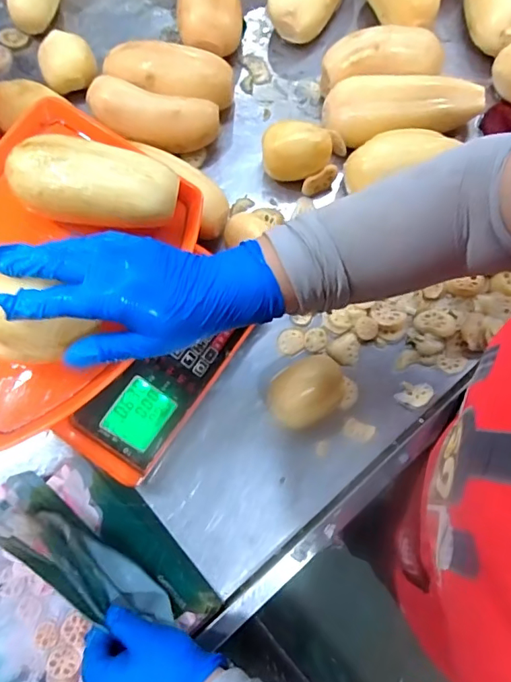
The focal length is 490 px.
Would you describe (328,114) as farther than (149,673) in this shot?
Yes

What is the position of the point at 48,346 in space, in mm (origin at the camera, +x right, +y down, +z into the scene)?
(-156, 5, 372)

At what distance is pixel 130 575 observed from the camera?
0.45m

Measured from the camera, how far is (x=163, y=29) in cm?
65.8

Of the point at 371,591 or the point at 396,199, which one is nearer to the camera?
the point at 396,199

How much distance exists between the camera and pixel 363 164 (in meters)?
0.53

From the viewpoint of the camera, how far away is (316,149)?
0.56 meters

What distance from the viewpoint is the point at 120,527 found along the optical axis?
0.48 meters

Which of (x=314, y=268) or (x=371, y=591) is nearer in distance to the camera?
(x=314, y=268)

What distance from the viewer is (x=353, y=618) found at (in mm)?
1301

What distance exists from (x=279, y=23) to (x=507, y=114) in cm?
30.3

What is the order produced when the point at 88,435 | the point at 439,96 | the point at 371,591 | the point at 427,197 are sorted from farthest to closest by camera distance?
the point at 371,591 > the point at 439,96 > the point at 88,435 > the point at 427,197

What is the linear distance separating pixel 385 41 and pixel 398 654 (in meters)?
1.41

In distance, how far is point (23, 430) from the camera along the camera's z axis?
15.78 inches

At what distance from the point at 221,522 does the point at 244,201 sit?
366 mm

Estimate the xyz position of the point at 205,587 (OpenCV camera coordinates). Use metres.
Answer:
(-0.048, 0.241, 0.465)

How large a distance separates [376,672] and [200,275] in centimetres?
131.6

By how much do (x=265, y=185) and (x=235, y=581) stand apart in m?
0.44

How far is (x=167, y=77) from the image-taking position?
0.58 meters

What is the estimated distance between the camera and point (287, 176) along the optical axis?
575 mm

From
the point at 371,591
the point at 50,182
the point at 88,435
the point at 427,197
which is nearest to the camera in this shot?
the point at 427,197

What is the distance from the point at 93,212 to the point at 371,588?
4.383ft

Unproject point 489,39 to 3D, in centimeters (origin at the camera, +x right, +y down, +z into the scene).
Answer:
(29.4, -37.5, 61.8)
